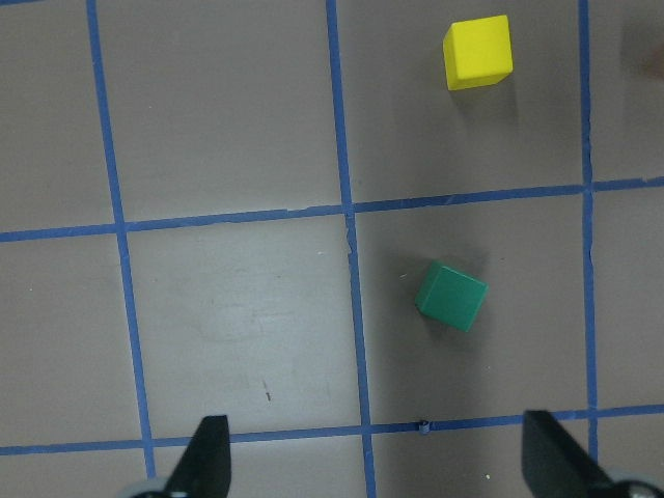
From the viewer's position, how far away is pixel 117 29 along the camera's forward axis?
0.480 meters

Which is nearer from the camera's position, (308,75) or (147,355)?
(308,75)

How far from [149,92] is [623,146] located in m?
0.477

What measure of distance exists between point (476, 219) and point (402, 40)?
0.631 feet

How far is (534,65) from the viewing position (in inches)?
18.61

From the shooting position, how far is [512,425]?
0.513 m

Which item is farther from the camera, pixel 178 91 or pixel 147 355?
pixel 147 355

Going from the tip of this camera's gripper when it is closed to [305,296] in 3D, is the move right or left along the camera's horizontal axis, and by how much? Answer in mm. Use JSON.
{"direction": "left", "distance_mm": 43}

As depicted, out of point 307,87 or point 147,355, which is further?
point 147,355

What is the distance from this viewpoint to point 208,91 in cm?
48.4

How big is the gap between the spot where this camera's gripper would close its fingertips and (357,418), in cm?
37.8

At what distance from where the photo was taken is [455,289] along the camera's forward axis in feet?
1.467

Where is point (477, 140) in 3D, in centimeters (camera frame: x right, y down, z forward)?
(14.3, -11.1, 48.2)

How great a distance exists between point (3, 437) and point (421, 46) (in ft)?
2.014

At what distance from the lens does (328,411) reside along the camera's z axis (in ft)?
1.699

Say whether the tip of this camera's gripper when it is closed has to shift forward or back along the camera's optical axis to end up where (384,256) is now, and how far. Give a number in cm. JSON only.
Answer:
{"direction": "forward", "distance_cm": 33.7}

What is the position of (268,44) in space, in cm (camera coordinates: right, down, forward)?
(-6.6, -20.6, 47.8)

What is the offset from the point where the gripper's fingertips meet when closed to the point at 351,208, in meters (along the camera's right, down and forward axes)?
(0.004, -0.102, 0.333)

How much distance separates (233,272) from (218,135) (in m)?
0.141

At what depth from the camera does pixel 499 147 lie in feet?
1.582

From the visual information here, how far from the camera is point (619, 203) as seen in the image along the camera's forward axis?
484 mm

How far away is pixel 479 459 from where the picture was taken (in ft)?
1.701

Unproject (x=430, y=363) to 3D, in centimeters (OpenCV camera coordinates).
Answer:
(10.1, 11.9, 50.9)

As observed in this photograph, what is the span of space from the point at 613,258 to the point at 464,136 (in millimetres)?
198

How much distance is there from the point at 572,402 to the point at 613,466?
87 millimetres
